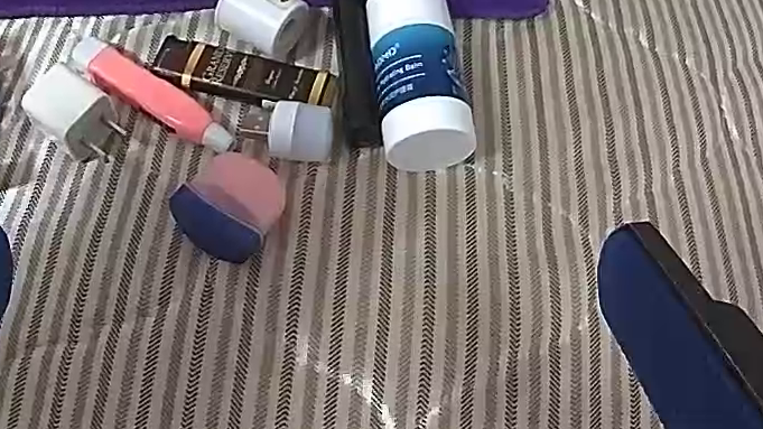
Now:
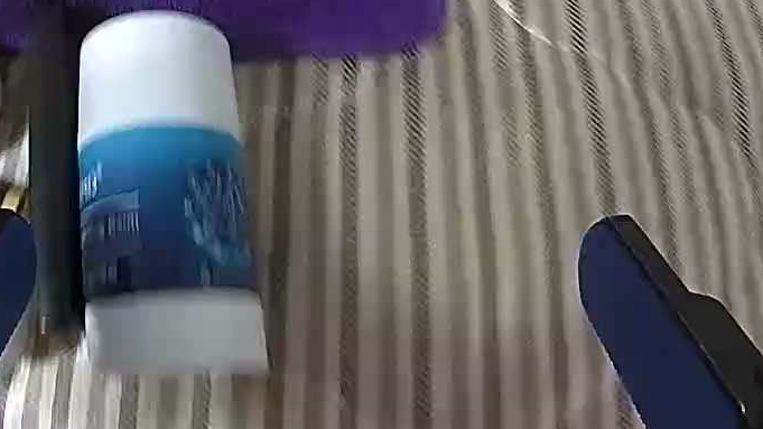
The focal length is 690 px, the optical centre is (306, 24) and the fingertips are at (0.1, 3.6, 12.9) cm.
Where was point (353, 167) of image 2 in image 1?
[504, 68]
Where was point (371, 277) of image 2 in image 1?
[516, 118]
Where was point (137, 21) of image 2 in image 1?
out of view
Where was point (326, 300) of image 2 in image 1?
[494, 124]
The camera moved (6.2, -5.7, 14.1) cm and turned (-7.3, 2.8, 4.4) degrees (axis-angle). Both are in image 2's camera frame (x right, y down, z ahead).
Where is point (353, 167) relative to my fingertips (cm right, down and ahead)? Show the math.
Match in image 1: (504, 68)
Lens distortion: small
Corrected for the turn = (504, 68) rotated by (7.3, -2.8, -4.4) degrees = (468, -34)
Disparity in y = -34 - 167 = -201 px
Pixels from centre = -34 - 24 = -58 px
Depth = (focal length * move down - pixels from centre * move ahead) / disparity = (690 * (-5.7) - (-58) * 14.1) / (-201) = (-3933 - (-817.8)) / (-201) = -3115.2 / (-201) = 15.5 cm
Right of the camera = (x - centre x) * depth / focal length = (353 - 306) * 15.5 / 690 = 1.1 cm
Down from the camera = (y - centre y) * depth / focal length = (167 - 24) * 15.5 / 690 = 3.2 cm
From the fingertips = (right, down, depth) - fingertips = (1.1, 3.2, 15.5) - (0.1, 3.6, 12.9) = (1.0, -0.4, 2.6) cm
If I closed now, would that point be between the fingertips? no
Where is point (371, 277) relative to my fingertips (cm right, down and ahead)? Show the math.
Match in image 1: (516, 118)
Lens distortion: small
Corrected for the turn = (516, 118) rotated by (7.3, -2.8, -4.4) degrees = (481, 14)
Disparity in y = 14 - 277 = -263 px
Pixels from centre = 14 - 24 = -10 px
Depth = (focal length * move down - pixels from centre * move ahead) / disparity = (690 * (-5.7) - (-10) * 14.1) / (-263) = (-3933 - (-141)) / (-263) = -3792 / (-263) = 14.4 cm
Right of the camera: about 1.4 cm
Down from the camera: about 5.6 cm
From the fingertips = (right, down, depth) - fingertips = (1.4, 5.6, 14.4) - (0.1, 3.6, 12.9) = (1.3, 2.0, 1.5) cm
If I closed now, would that point be between the fingertips? no
